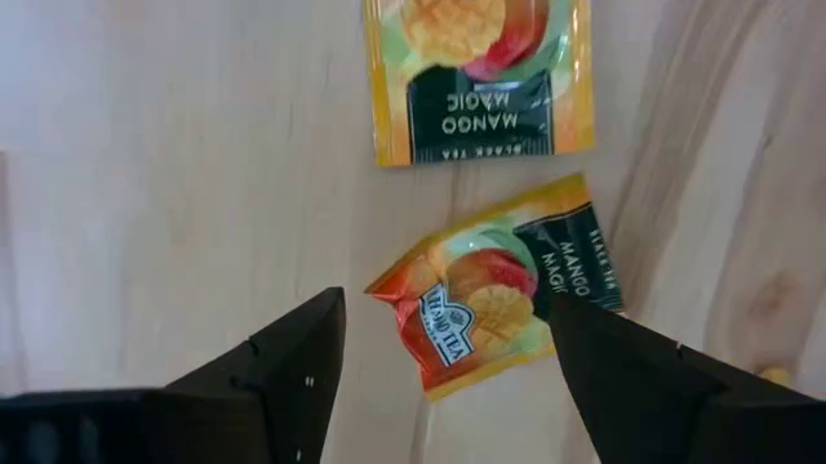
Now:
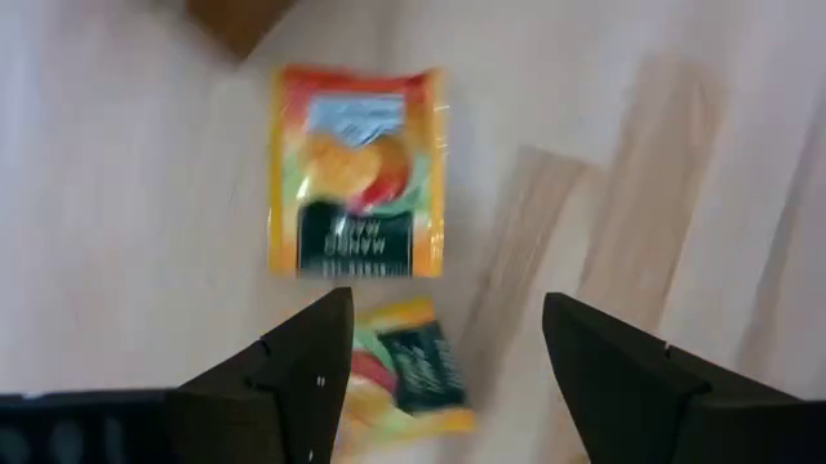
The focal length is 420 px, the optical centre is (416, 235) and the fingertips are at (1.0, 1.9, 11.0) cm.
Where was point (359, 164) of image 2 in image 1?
[478, 17]
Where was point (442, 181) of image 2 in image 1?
[586, 24]
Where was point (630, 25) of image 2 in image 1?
out of view
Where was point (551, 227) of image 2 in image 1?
[722, 83]
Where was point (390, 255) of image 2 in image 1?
[525, 131]
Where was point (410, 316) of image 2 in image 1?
[554, 201]
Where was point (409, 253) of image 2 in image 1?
[549, 125]
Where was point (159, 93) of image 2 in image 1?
out of view
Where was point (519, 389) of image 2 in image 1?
[678, 286]
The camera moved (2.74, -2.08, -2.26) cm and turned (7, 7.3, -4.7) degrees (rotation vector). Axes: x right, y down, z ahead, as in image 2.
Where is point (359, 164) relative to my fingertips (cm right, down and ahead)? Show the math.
In image 1: (478, 17)
Lens distortion: small
Corrected for the turn = (478, 17) rotated by (-7, -7.3, 4.7) degrees = (437, 84)
Disparity in y = 84 - 164 = -80 px
Pixels from centre = 84 - 235 = -151 px
Depth = (focal length · move down - pixels from centre · move ahead) / disparity = (420 · (-2.08) - (-151) · (-2.26)) / (-80) = (-873.6 - 341.26) / (-80) = -1214.86 / (-80) = 15.2 cm
Right of the camera = (x - centre x) · depth / focal length = (359 - 416) · 15.2 / 420 = -2.1 cm
Down from the camera = (y - centre y) · depth / focal length = (164 - 235) · 15.2 / 420 = -2.6 cm
From the fingertips = (right, down, depth) - fingertips = (-2.1, -2.6, 15.2) - (1.0, 1.9, 11.0) = (-3.1, -4.5, 4.2) cm
Between the fingers? no
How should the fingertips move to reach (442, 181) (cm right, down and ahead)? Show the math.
In image 1: (586, 24)
Lens distortion: small
Corrected for the turn = (586, 24) rotated by (-7, -7.3, 4.7) degrees = (533, 103)
Disparity in x = 533 - 442 = 91 px
Pixels from centre = 533 - 416 = 117 px
Depth = (focal length · move right - pixels from centre · move ahead) / disparity = (420 · 2.74 - 117 · (-2.26)) / 91 = (1150.8 - (-264.42)) / 91 = 1415.22 / 91 = 15.6 cm
Right of the camera = (x - centre x) · depth / focal length = (442 - 416) · 15.6 / 420 = 1.0 cm
Down from the camera = (y - centre y) · depth / focal length = (181 - 235) · 15.6 / 420 = -2.0 cm
From the fingertips = (right, down, depth) - fingertips = (1.0, -2.0, 15.6) - (1.0, 1.9, 11.0) = (0.0, -3.9, 4.6) cm
Between the fingers? no
